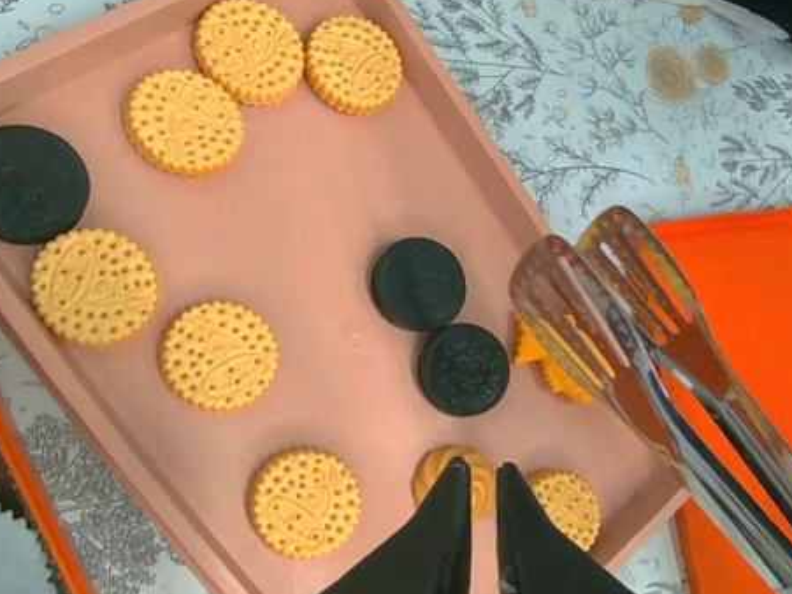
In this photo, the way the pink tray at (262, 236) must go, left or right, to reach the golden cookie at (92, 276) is left.
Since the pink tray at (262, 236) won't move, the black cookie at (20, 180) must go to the right in the image to meet it.
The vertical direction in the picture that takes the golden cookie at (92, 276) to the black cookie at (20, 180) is up.
